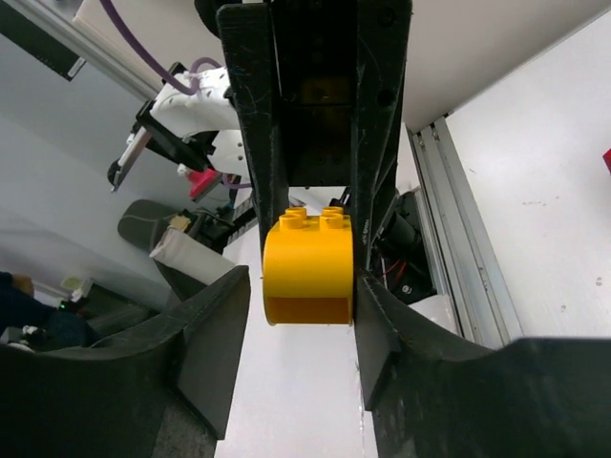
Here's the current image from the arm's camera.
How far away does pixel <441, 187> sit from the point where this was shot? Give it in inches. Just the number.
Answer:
23.5
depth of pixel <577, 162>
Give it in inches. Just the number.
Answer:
17.6
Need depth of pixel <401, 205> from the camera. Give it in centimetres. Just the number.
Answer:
62.6
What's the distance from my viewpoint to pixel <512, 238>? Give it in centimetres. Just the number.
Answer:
45.6
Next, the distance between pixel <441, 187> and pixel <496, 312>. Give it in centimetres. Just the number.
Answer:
23.4
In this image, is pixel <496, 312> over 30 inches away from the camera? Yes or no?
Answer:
no
